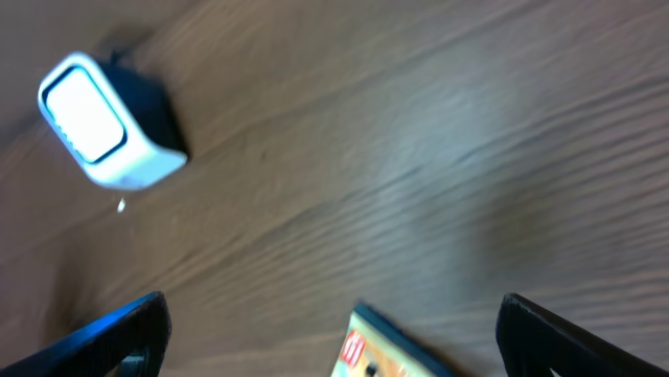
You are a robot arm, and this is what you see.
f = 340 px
- In pixel coordinates, is x of the packet at (x=381, y=355) minus x of the scanner at (x=100, y=125) negative or positive?
- positive
- In a Ken Burns effect going from the packet at (x=381, y=355) to the scanner at (x=100, y=125), does the view drift left or right?
- left
